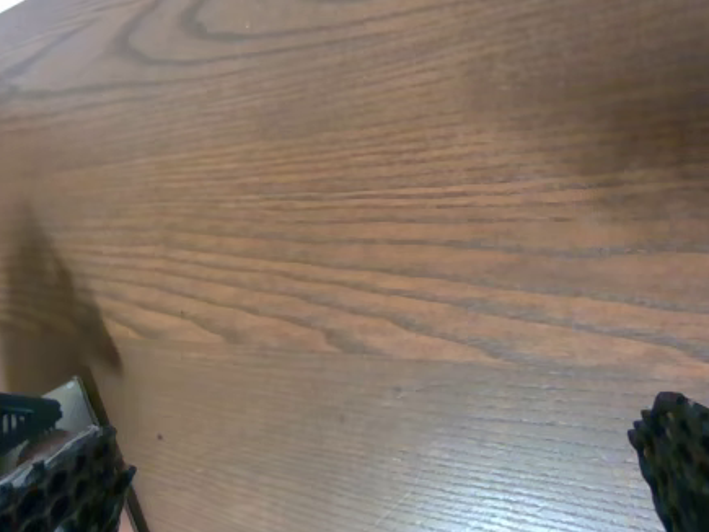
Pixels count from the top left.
Quick one: depth of point (313, 133) (centimeters)? Tell me briefly. It's roughly 33.2 cm from the lens.
Tell me if point (98, 271) is farther away than point (418, 382). yes
Distance of point (616, 180) from the lens (centimeters)? Tell me briefly. Looks like 23.8 cm.
How much distance separates the camera from point (623, 93) (centimeters)? Tell me briefly. It's about 24.1 cm away.
Does point (387, 232) lie beyond 10 cm of the camera? yes
